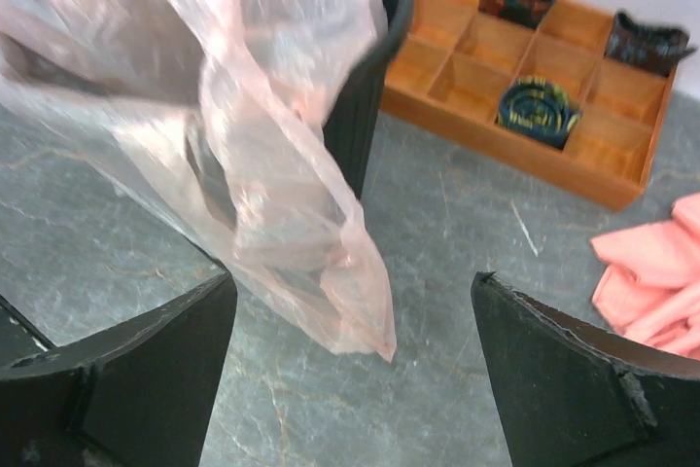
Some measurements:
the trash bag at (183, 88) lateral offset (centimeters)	11 to the left
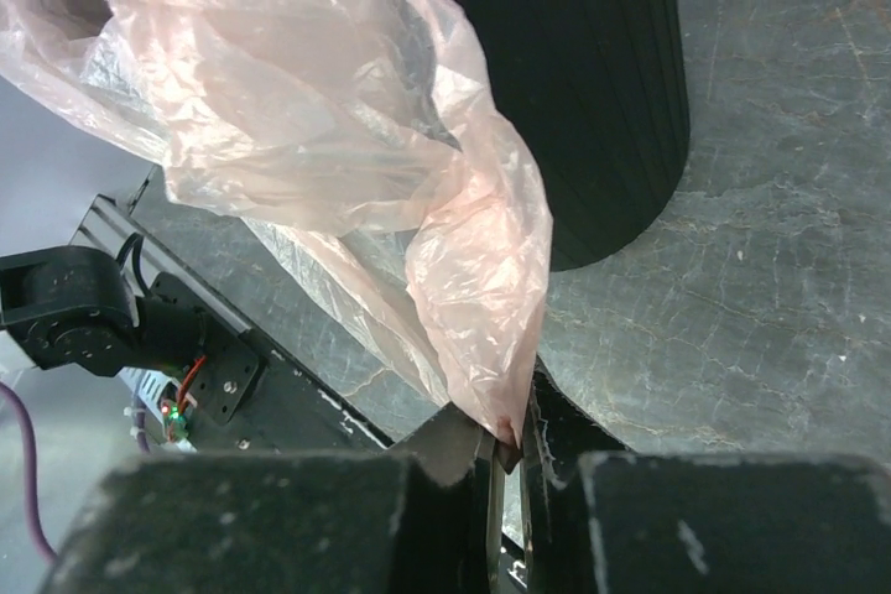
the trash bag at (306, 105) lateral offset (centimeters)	4 to the left
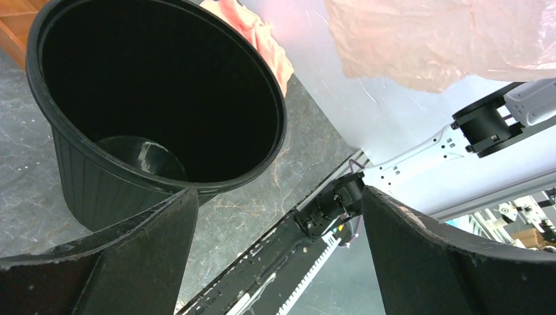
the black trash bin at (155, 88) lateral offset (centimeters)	18 to the left
